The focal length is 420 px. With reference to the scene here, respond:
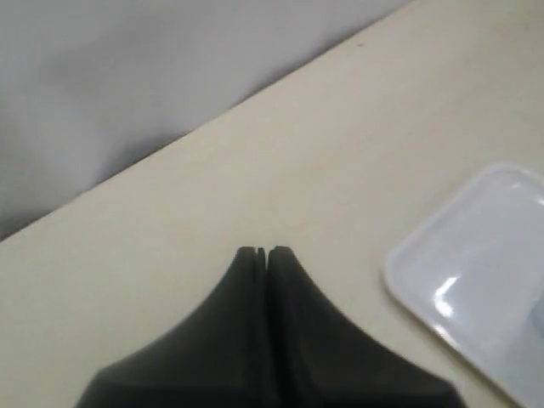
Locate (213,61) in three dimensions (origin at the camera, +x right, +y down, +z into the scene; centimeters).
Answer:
(-5.8, -12.7, 43.0)

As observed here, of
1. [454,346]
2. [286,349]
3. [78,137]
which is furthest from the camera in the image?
[78,137]

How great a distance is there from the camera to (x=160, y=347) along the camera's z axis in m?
0.07

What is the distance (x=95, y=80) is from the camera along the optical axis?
358mm

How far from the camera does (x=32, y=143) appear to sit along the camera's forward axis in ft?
1.16

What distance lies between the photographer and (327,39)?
0.53 m

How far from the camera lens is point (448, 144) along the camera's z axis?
0.42 m

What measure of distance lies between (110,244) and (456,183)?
0.32 metres

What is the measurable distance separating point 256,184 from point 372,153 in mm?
122

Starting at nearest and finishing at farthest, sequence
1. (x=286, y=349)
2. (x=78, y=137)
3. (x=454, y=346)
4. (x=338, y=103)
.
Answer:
(x=286, y=349) < (x=454, y=346) < (x=78, y=137) < (x=338, y=103)

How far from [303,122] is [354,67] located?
0.12 m

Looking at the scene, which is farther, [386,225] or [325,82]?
[325,82]

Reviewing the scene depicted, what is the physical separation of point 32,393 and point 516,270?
37.0cm

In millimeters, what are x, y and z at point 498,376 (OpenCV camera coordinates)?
(152, 128, 282)

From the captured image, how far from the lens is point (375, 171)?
0.41 meters

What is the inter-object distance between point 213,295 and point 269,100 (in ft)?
1.36

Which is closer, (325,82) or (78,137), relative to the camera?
(78,137)

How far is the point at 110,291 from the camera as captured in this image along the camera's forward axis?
13.52 inches

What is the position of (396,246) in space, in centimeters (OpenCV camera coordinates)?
(10.5, 5.1, 34.9)

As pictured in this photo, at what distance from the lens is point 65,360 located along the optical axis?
1.018 feet

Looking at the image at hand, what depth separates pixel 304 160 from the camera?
42.0 cm

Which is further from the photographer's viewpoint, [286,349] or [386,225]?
[386,225]

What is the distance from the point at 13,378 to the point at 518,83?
55.6cm
